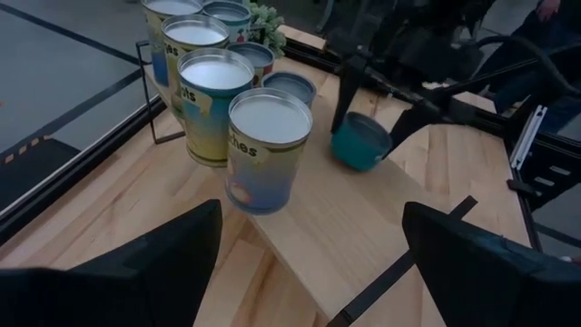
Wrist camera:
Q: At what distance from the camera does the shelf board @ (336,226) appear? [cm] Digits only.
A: 29.6
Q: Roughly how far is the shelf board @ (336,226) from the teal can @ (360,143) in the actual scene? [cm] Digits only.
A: 9.6
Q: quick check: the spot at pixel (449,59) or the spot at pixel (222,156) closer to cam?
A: spot at pixel (449,59)
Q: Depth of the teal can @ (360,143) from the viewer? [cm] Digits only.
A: 32.6
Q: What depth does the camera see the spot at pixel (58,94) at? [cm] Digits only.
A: 171.1
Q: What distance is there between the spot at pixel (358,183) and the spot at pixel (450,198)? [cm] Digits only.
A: 31.6
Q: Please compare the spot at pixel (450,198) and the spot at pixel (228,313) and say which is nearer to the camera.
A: spot at pixel (228,313)
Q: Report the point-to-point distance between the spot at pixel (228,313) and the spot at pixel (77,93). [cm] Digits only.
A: 196.0
